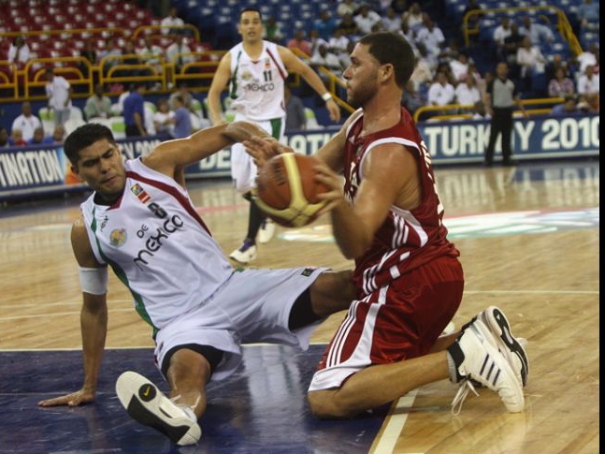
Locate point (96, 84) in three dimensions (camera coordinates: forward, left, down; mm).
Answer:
(24308, 4402, -3041)

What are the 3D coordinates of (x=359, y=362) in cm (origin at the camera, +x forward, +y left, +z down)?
(523, -26, 62)

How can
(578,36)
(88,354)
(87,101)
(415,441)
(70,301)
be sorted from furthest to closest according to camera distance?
1. (578,36)
2. (87,101)
3. (70,301)
4. (88,354)
5. (415,441)

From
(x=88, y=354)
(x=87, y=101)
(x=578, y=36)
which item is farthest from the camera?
(x=578, y=36)

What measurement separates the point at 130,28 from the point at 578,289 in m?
20.4

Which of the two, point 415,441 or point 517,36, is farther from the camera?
point 517,36

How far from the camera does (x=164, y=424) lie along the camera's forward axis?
4833 mm

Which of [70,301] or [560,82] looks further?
[560,82]

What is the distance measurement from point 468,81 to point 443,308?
1884cm

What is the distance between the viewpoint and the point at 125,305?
28.9 feet

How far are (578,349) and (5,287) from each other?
5822mm

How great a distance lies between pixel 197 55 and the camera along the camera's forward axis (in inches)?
999

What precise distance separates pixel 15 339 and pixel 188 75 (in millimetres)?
16283

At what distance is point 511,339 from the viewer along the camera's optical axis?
5430 millimetres

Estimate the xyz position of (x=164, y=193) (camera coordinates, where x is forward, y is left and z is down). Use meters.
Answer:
(5.72, 0.70, -0.17)

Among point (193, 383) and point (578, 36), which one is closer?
point (193, 383)

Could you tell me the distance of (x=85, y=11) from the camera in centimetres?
2743

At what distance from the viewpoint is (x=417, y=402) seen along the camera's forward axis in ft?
17.9

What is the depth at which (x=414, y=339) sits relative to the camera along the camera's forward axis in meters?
5.37

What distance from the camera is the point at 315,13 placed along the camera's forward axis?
27.8 m

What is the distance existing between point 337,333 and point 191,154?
1215mm

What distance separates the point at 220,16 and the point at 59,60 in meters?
5.45

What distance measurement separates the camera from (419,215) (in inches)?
208
